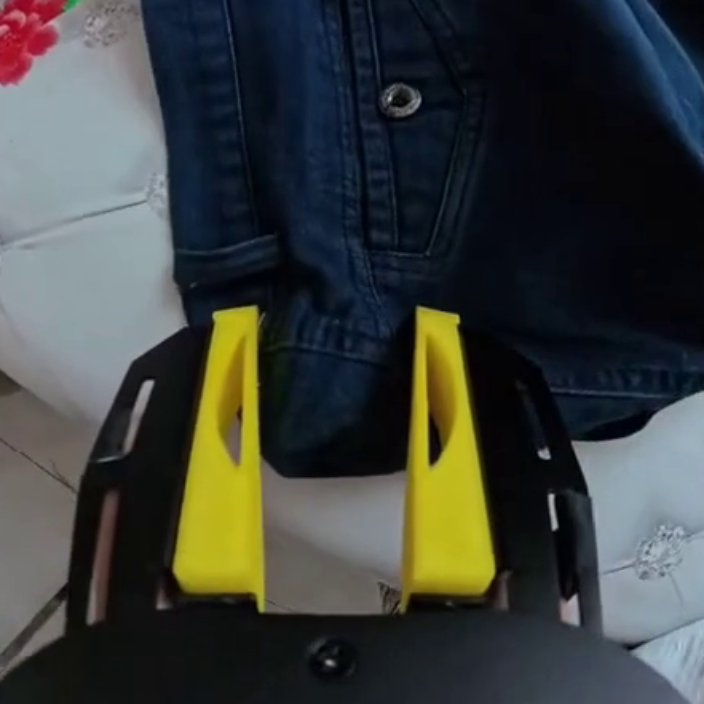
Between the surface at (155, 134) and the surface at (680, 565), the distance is 0.419 m.
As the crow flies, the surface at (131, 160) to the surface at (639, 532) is 0.369 m.
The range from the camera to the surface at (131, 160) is 0.216 m.
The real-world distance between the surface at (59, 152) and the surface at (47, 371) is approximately 0.132 m.
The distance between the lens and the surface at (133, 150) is 0.216 m.
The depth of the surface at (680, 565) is 0.232 m.
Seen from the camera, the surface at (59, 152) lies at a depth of 0.217 m.
